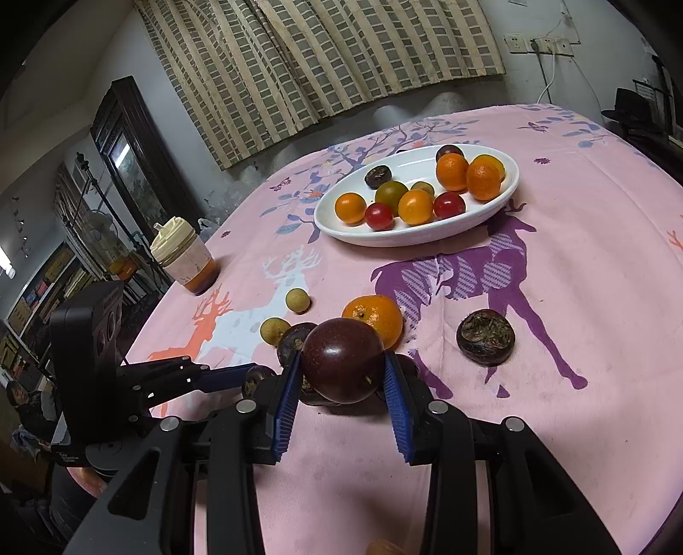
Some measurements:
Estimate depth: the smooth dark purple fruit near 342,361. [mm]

108 millimetres

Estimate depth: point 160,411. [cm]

22.5 centimetres

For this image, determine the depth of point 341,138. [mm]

1046 millimetres

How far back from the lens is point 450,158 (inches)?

9.9 inches

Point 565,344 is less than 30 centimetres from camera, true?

yes

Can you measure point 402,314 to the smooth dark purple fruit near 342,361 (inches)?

3.8 inches

